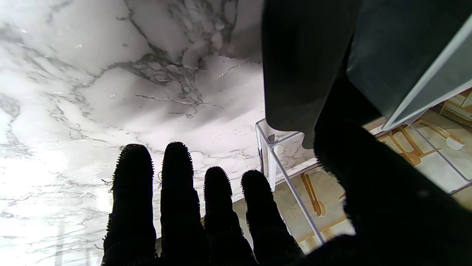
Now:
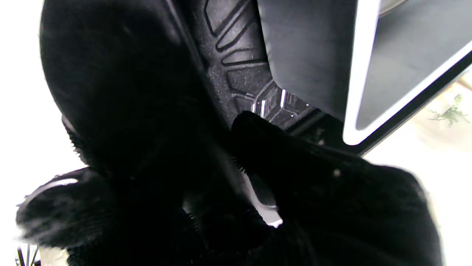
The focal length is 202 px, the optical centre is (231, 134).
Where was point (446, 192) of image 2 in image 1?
out of view
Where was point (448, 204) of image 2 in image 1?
out of view
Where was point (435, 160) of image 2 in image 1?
out of view
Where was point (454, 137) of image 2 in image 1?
out of view
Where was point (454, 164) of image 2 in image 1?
out of view
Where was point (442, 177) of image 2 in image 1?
out of view
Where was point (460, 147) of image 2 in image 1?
out of view
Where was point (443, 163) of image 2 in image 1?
out of view
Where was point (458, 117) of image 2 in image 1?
out of view
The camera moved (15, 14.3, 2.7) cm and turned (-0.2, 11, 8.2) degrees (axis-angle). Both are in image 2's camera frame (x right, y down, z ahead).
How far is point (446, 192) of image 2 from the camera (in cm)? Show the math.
Match in image 1: out of view, so can't triangulate
Depth ≈ 56.8 cm
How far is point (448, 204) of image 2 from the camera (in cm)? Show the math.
Match in image 1: out of view, so can't triangulate
Depth ≈ 54.8 cm
